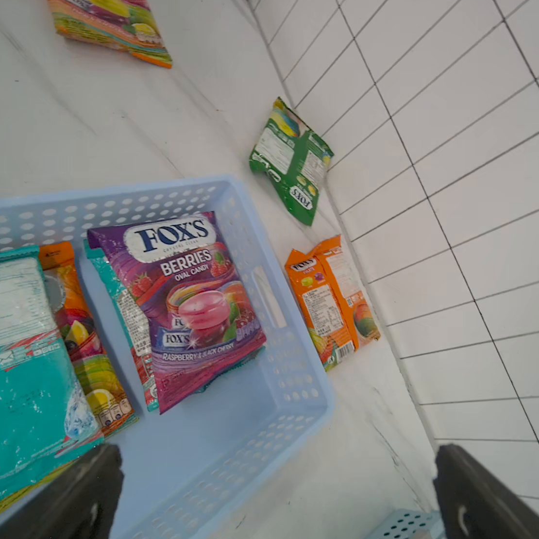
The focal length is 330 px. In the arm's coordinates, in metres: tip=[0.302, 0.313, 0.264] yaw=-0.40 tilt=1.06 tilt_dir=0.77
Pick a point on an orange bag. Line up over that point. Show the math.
Orange bag: pixel (325, 281)
Going straight down, the gripper lands at: (108, 454)
Gap right in the picture ≈ 0.231 m
Gap up in the picture ≈ 0.207 m
Picture right, in the arm's axes = (cos(yaw), sin(yaw)) = (cos(-0.40), sin(-0.40)) = (0.921, -0.389)
Picture up, in the arm's axes = (-sin(yaw), cos(yaw)) = (0.389, 0.921)
Move = gap right · picture right + gap up · picture up = 0.231 · (0.921, -0.389) + 0.207 · (0.389, 0.921) = (0.293, 0.101) m
Target = tip + move = (0.302, 0.313) + (0.293, 0.101) = (0.595, 0.414) m
Distance to move = √(0.293² + 0.101²) = 0.310 m
Lined up already (within 0.02 m)? 0.310 ≥ 0.02, so no
